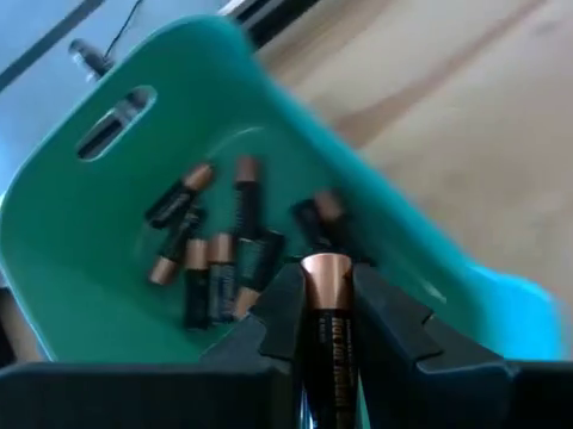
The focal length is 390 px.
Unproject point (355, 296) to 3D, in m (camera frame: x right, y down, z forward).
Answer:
(0.016, 0.019, 0.090)

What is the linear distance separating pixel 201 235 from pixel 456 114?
159 millimetres

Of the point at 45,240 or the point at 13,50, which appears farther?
the point at 13,50

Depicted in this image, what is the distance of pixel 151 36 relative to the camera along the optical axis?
170 mm

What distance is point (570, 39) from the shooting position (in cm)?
20.3

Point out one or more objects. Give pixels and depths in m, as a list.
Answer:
- green bin (68, 249): 0.199 m
- battery (325, 328): 0.086 m

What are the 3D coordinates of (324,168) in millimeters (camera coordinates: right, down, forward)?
(21, -25, 212)

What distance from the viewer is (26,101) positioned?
57.77 inches

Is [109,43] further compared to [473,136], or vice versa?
[109,43]

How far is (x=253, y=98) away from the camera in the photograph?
0.682 feet

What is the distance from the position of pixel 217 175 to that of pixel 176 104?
0.160ft

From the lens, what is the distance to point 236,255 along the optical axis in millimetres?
213

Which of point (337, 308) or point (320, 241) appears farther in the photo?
point (320, 241)

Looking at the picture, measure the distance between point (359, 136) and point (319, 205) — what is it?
0.050 m

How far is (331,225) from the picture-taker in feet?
0.664

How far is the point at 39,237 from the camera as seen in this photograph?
7.40 inches

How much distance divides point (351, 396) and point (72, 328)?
0.144 meters

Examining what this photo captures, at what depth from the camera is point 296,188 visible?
21.9 centimetres
